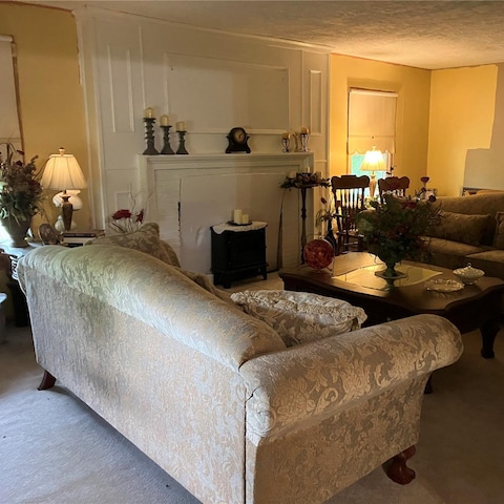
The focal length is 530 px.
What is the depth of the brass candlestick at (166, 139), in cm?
473.0
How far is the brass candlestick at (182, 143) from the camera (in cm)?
484.0
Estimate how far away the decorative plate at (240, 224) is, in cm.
526.2
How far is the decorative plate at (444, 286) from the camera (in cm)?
328.3
